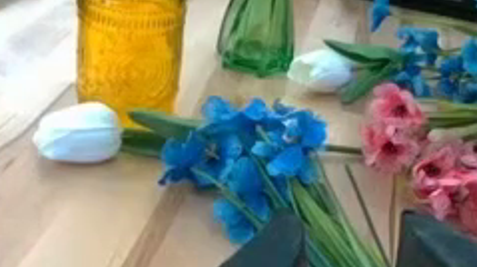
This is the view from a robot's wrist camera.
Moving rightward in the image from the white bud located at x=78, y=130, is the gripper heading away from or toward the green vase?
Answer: toward
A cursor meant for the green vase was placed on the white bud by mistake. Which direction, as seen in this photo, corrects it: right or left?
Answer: right
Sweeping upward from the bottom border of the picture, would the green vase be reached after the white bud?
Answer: yes
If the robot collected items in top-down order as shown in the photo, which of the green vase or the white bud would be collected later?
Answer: the white bud
